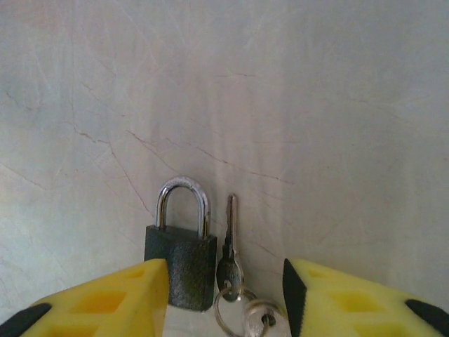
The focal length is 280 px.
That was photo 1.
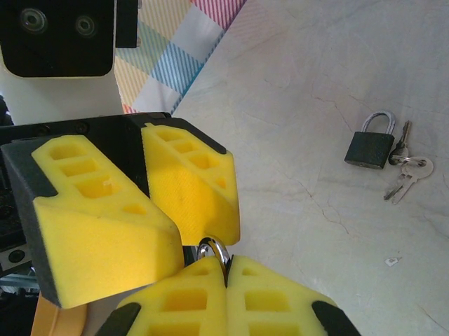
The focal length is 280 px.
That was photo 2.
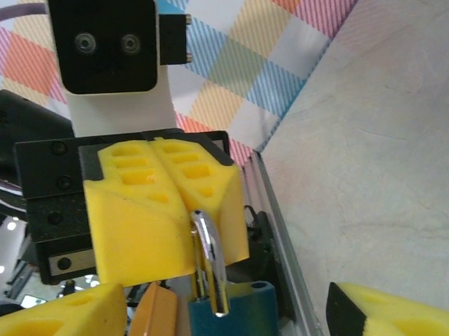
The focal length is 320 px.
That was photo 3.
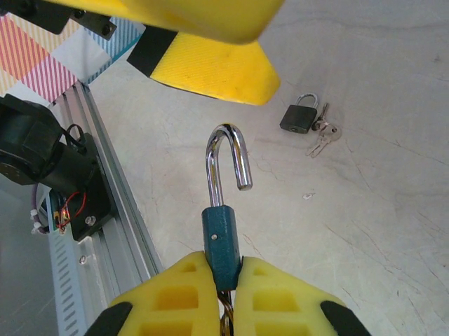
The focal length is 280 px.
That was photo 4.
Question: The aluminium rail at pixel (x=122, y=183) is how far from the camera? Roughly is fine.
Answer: 386 millimeters

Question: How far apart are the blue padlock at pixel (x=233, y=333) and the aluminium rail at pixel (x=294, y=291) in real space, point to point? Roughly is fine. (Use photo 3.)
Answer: 301 millimeters

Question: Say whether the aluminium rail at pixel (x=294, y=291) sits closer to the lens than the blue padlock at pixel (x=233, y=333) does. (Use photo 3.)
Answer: no

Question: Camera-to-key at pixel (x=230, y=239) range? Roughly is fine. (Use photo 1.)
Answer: 107 millimeters

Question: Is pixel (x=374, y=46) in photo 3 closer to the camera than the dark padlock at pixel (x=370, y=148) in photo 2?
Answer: no

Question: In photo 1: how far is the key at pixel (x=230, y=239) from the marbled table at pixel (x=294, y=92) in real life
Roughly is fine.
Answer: 59 millimeters

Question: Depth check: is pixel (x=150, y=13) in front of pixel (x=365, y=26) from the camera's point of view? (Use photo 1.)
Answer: no

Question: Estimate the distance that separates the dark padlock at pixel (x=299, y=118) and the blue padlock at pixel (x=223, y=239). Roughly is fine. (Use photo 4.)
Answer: 241 millimeters

